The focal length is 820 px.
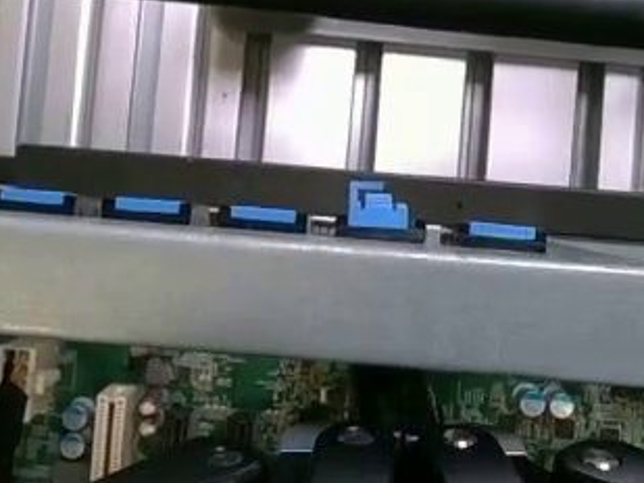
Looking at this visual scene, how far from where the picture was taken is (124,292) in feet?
0.389

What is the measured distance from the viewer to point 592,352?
11.8cm

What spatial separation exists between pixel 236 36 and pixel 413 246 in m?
0.182

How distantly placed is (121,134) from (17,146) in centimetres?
3.5

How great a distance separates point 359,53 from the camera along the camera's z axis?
0.287 m

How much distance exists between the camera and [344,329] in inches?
4.66

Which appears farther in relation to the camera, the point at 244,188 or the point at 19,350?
the point at 244,188

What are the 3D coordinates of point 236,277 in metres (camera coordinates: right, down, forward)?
(-0.012, 0.005, 0.118)

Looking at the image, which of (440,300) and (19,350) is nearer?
(440,300)

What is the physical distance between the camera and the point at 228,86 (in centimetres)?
28.7

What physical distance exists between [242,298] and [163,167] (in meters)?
0.165

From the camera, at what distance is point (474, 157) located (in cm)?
28.8

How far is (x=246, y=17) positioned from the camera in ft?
0.920

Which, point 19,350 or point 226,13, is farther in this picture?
point 226,13

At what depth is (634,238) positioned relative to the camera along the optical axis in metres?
0.271

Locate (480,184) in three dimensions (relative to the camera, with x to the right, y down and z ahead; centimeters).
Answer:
(5.3, -1.9, 27.3)

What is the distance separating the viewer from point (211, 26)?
0.286 meters

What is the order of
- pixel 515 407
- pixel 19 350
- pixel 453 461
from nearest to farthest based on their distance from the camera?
pixel 453 461, pixel 19 350, pixel 515 407

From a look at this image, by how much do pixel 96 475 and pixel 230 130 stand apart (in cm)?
12.1

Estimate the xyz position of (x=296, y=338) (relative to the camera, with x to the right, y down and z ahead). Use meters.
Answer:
(-0.004, 0.014, 0.119)

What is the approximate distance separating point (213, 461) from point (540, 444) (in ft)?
0.607

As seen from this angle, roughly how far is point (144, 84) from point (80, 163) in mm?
37

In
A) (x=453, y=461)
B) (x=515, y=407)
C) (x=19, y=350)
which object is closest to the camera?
(x=453, y=461)
